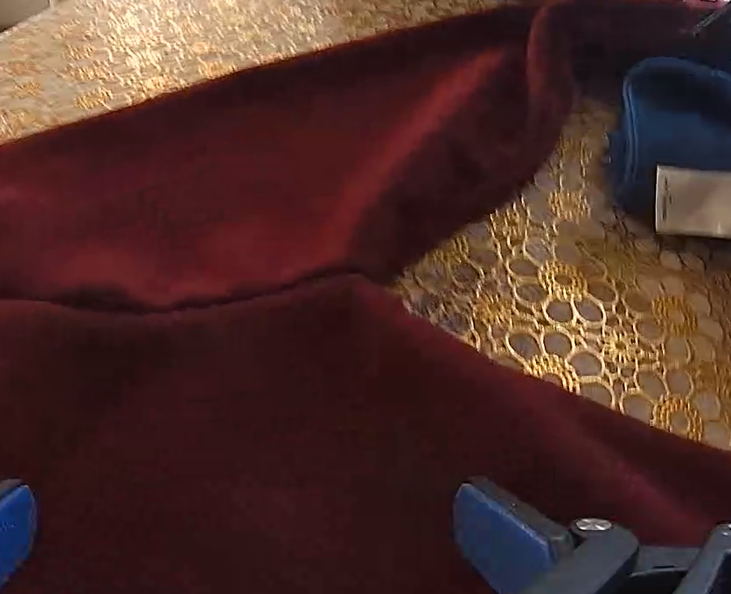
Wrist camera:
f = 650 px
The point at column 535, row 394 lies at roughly 166 millimetres from the camera.
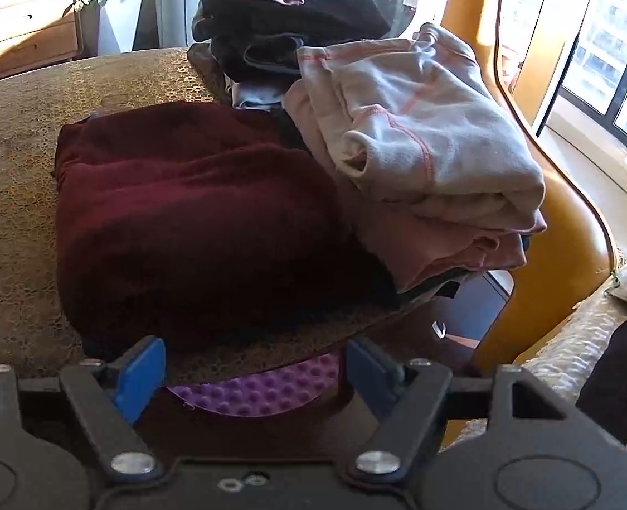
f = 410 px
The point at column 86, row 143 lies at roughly 374 millimetres from the camera.
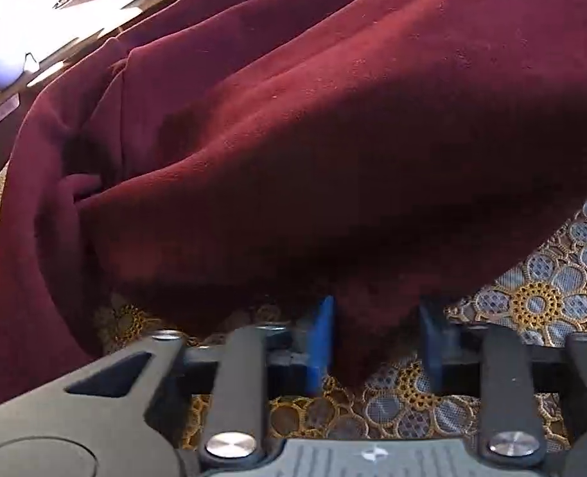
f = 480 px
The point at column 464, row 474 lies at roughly 59 millimetres from the camera.
